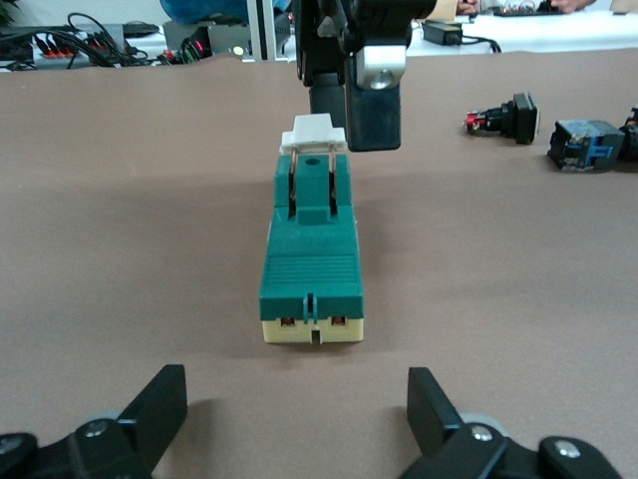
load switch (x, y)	310,250
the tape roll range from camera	not visible
